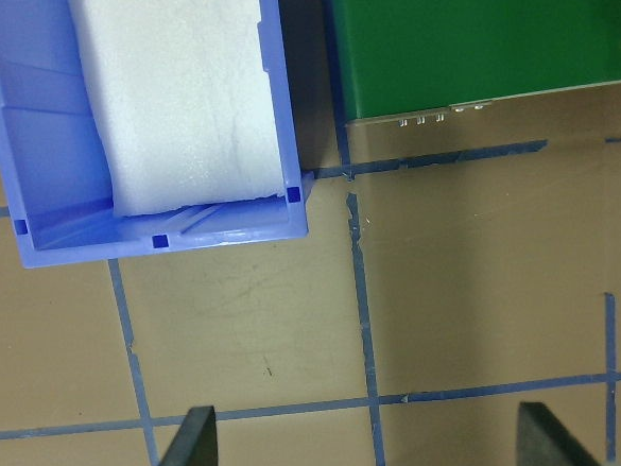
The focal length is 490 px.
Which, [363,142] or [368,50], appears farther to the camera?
[363,142]

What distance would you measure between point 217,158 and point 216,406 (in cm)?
26.2

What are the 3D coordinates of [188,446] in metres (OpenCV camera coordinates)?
(-0.030, 0.053, 0.122)

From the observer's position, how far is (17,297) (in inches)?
19.80

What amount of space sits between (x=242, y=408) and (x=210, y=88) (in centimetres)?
32.0

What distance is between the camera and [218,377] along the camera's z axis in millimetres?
508

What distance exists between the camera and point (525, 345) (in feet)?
1.582

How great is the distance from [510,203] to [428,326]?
14.2 cm

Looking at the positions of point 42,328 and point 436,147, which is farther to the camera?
point 42,328

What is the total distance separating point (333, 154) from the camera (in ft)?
1.492

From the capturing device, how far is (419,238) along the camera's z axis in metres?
0.466

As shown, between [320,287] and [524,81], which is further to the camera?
[320,287]

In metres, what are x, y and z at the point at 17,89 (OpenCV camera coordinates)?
(-0.205, -0.101, 0.351)

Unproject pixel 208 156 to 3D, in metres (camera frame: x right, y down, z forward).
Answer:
(-0.087, -0.065, 0.422)

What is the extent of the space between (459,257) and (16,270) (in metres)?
0.437

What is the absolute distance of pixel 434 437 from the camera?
1.667ft

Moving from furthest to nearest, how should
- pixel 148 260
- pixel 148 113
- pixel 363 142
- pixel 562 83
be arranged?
pixel 148 260, pixel 363 142, pixel 148 113, pixel 562 83

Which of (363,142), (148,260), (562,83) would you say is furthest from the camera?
(148,260)

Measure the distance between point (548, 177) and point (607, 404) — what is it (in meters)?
0.246

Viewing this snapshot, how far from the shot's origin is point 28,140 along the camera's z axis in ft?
1.164

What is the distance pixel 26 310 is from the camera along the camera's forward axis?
50.5cm

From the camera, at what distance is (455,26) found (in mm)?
359

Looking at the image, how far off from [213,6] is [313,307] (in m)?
0.282
